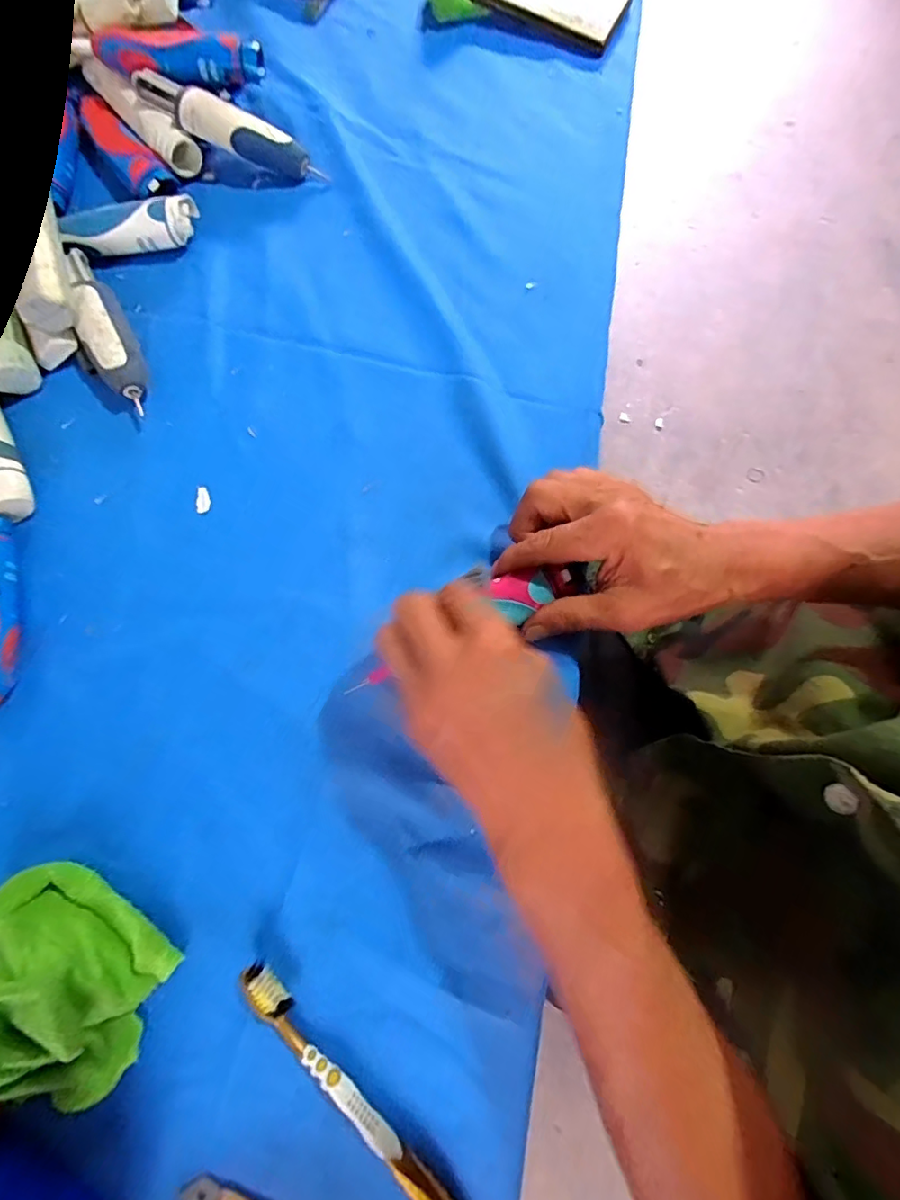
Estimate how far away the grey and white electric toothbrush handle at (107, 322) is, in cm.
39.8
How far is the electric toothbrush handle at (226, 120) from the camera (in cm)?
41.9
